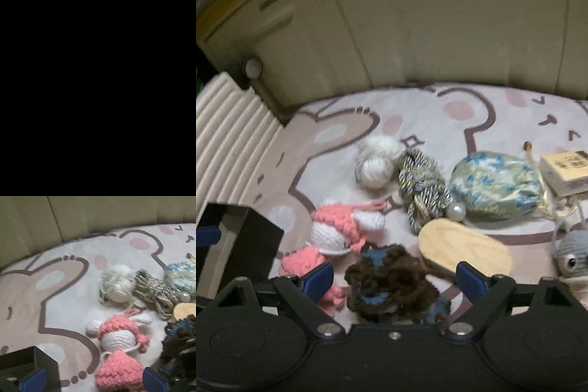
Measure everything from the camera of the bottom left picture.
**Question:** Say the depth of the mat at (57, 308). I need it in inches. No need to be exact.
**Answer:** 12

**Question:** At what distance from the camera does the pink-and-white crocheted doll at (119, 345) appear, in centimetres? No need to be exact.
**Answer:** 21

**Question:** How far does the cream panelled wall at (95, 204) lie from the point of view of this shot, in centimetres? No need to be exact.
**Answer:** 38

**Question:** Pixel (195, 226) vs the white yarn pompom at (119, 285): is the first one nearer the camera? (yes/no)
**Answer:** no

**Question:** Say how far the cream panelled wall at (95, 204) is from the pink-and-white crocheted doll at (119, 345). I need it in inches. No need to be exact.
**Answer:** 13

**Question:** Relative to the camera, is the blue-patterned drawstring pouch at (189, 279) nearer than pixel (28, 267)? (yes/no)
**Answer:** yes

